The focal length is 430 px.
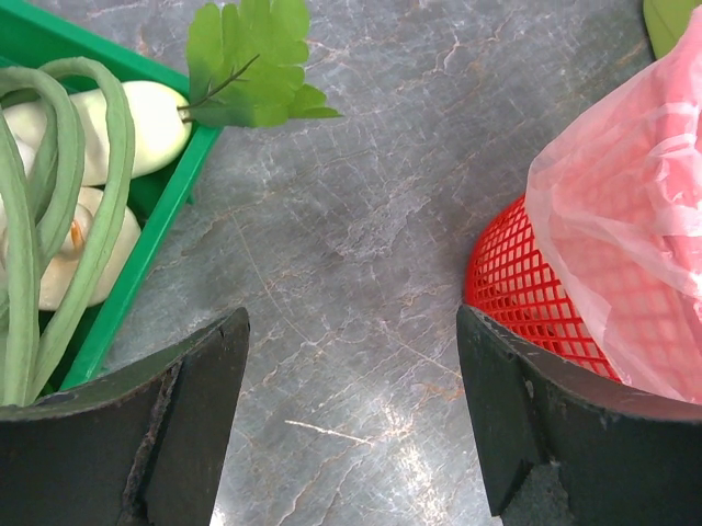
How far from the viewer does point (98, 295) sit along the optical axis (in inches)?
9.51

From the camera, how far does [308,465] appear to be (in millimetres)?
304

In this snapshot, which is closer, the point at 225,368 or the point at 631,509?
the point at 631,509

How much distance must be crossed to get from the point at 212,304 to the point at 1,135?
156 mm

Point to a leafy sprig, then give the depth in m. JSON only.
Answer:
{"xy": [247, 55], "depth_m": 0.232}

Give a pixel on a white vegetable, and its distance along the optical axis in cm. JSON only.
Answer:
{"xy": [148, 121], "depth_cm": 24.7}

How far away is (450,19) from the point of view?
418mm

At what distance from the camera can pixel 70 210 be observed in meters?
0.206

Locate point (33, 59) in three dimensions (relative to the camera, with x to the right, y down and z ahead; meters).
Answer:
(-0.215, -0.135, 0.282)

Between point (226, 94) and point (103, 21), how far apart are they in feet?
0.543

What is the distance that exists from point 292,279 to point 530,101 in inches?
11.74

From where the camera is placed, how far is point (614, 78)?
1.529ft

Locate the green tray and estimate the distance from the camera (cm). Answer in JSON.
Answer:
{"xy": [154, 236], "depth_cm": 24.7}

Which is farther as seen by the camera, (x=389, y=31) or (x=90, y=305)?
(x=389, y=31)

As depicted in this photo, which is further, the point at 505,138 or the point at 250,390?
the point at 505,138

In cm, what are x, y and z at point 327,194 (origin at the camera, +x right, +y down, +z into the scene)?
(-2.5, -5.6, 34.7)

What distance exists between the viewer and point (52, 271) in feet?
0.792

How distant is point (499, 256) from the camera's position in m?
0.304

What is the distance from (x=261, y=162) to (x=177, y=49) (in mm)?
112

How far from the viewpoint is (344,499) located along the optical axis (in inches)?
12.04
